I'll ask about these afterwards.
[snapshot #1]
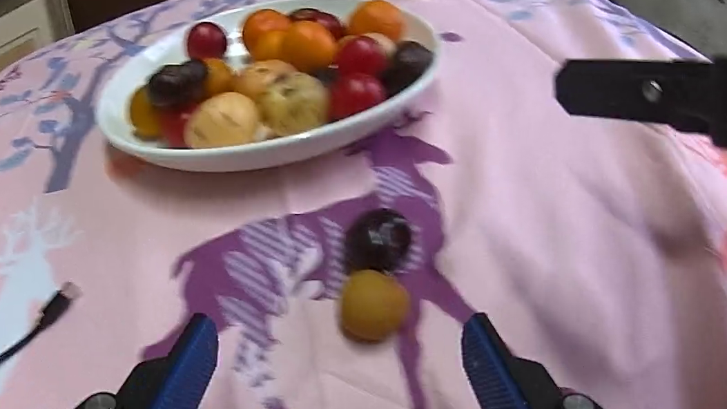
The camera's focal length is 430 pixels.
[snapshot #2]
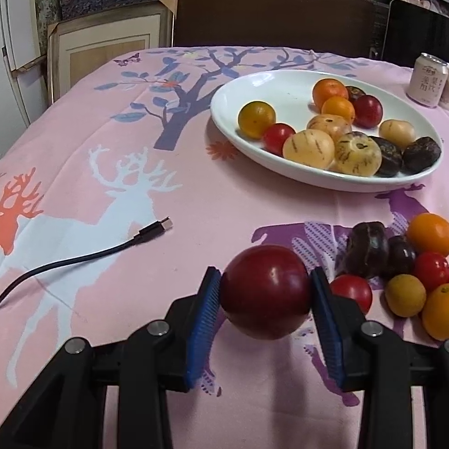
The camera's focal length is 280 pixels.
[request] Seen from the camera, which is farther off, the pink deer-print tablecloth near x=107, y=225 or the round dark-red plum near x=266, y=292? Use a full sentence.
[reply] From the camera's viewpoint, the farther of the pink deer-print tablecloth near x=107, y=225 and the round dark-red plum near x=266, y=292 is the pink deer-print tablecloth.
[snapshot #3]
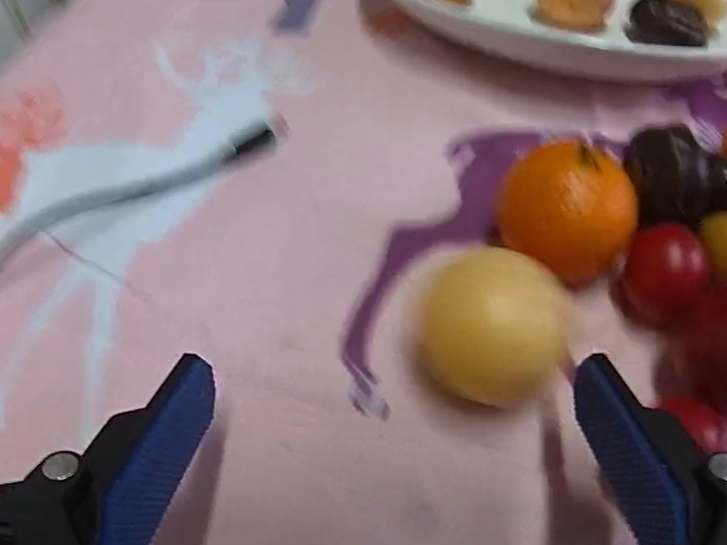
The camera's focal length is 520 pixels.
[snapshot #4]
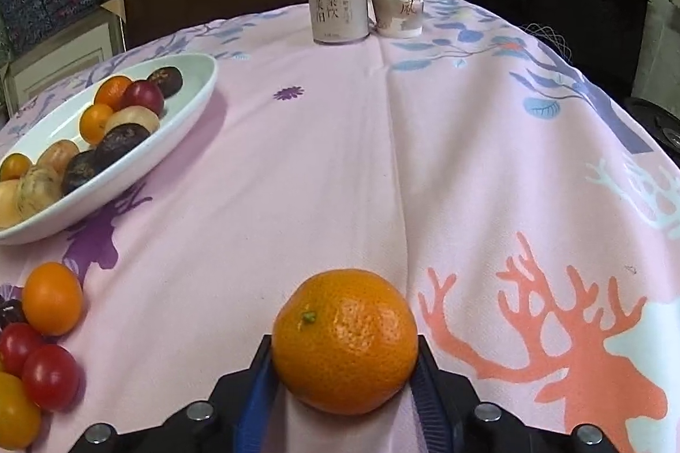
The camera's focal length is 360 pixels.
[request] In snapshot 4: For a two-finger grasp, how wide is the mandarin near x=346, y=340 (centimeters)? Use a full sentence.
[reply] The width of the mandarin near x=346, y=340 is 4.5 cm.
